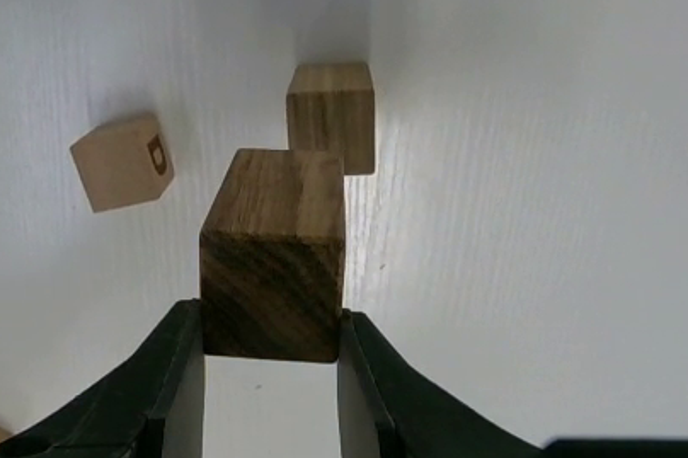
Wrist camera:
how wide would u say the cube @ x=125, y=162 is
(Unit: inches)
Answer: ~1.5 inches
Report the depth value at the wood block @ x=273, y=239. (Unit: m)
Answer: ~0.132 metres
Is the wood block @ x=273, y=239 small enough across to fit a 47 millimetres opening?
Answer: yes
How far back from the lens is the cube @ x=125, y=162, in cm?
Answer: ~27.0 centimetres
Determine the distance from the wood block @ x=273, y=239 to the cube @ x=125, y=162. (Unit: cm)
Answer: ~15.3 centimetres
